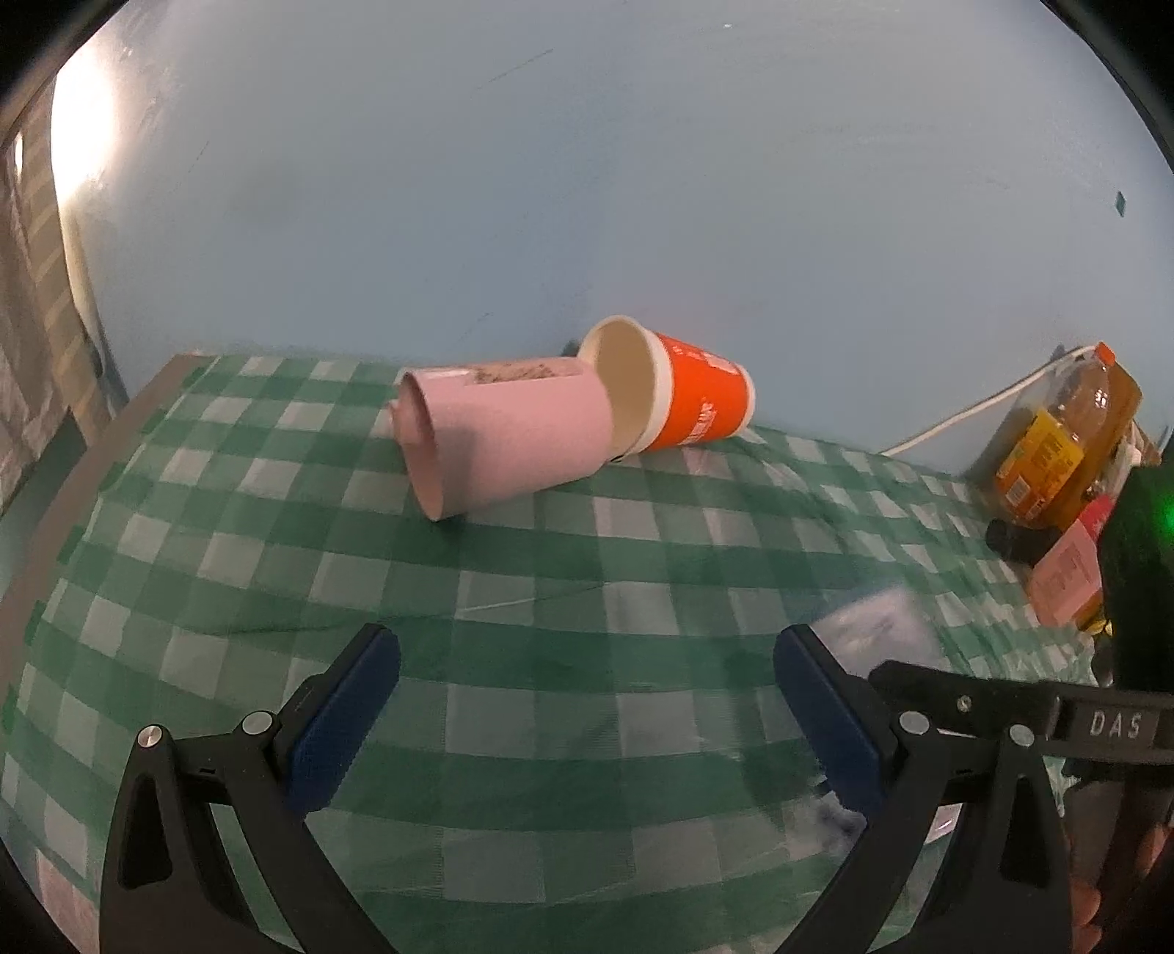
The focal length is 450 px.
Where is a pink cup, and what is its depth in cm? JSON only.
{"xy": [483, 435], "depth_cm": 19.4}
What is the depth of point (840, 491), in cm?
33.5
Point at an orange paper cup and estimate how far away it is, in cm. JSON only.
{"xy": [670, 392], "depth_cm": 24.9}
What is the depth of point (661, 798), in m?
0.151
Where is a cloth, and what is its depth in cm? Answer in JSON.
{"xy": [585, 766], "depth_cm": 15.7}
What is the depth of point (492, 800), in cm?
13.9
